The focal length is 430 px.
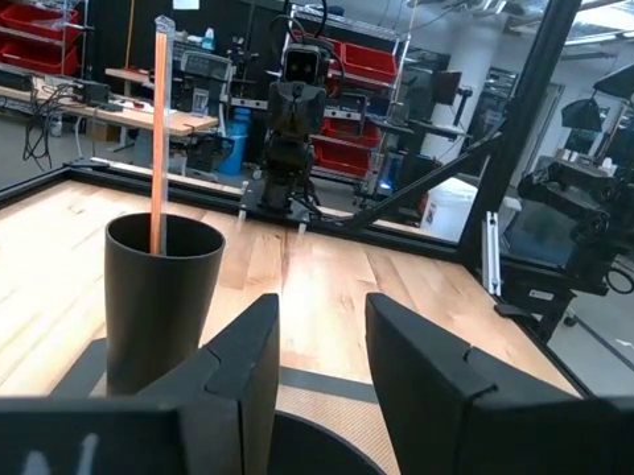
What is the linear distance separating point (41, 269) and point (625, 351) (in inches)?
120.90

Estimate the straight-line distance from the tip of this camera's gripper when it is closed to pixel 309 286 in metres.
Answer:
0.454

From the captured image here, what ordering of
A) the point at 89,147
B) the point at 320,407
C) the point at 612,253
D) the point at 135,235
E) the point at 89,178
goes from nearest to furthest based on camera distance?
the point at 135,235, the point at 320,407, the point at 89,178, the point at 612,253, the point at 89,147

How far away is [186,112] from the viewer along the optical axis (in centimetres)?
248.2

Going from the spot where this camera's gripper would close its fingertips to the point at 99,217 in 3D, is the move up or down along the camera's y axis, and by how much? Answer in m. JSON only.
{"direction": "up", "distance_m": 0.050}

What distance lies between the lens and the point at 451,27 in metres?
4.535

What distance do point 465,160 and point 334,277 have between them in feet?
1.095

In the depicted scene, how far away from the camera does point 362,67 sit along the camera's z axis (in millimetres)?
4332

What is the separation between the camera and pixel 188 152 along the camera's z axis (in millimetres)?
2300

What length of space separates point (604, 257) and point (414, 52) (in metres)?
4.203

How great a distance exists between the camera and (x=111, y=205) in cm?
65.1

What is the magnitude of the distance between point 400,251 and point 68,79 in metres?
2.030

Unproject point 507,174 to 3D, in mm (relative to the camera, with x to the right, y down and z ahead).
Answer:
(325, -107, 755)

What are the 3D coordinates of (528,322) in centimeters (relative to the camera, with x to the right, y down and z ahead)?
(30.1, 12.2, 63.0)

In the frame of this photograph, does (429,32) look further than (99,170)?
Yes

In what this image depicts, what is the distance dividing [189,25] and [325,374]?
15.336ft

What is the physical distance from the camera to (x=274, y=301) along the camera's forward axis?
100 millimetres

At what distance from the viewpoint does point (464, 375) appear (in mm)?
66

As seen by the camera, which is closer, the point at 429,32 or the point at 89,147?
the point at 89,147

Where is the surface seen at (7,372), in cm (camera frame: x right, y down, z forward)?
(-22.7, 9.9, 29.5)

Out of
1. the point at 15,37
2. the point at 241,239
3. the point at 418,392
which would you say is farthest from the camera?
the point at 15,37

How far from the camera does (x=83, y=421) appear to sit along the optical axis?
34 millimetres

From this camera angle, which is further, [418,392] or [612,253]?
[612,253]

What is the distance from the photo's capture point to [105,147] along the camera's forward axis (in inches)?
131.90

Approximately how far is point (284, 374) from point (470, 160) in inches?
21.33

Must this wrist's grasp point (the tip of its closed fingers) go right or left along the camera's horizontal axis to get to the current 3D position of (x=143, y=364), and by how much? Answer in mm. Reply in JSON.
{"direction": "left", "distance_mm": 117}

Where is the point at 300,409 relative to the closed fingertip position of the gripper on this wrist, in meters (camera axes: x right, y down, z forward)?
(-0.016, 0.119, 0.235)
